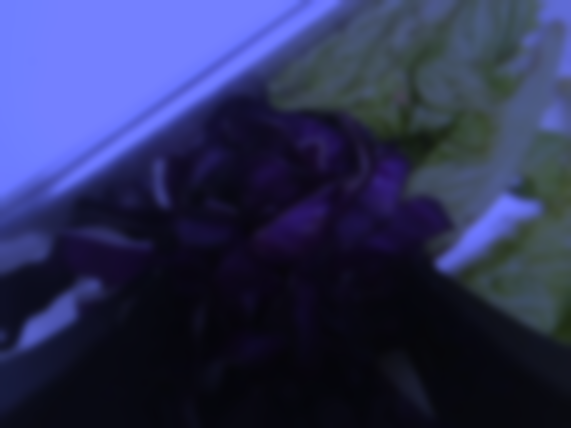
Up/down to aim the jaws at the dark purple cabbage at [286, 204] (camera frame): Up.
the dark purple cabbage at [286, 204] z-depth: 4.8 inches.
